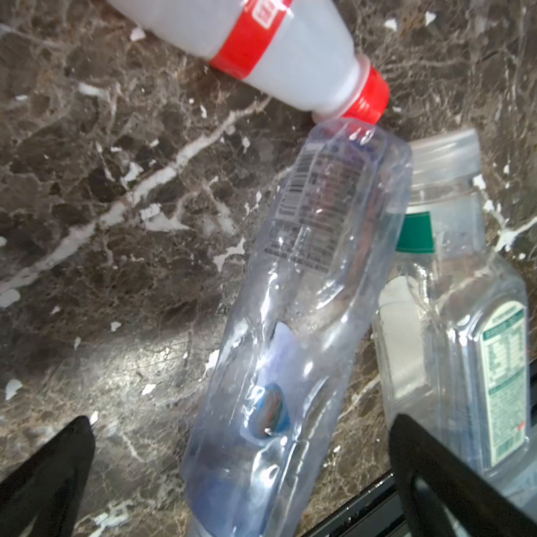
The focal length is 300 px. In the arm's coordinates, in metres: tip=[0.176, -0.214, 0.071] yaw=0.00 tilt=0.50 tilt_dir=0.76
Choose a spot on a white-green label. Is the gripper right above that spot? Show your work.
White-green label: at (505, 381)
Where the gripper would land: (196, 353)
Offset right in the image ~ 0.130 m
Offset up in the image ~ -0.008 m
Image right, in the arm's axes = (cos(yaw), sin(yaw)) = (cos(0.00), sin(0.00)) = (1.000, 0.000)
Image up, in the arm's axes = (-sin(yaw), cos(yaw)) = (0.000, 1.000)
Move = offset right * image right + offset up * image up = 0.130 * (1.000, 0.000) + (-0.008) * (0.000, 1.000) = (0.130, -0.008) m
New position = tip + move = (0.176, -0.214) + (0.130, -0.008) = (0.306, -0.222) m
Distance to move = sqrt(0.130**2 + (-0.008)**2) = 0.130 m
Lined up (within 0.02 m)? 0.130 >= 0.02, so no
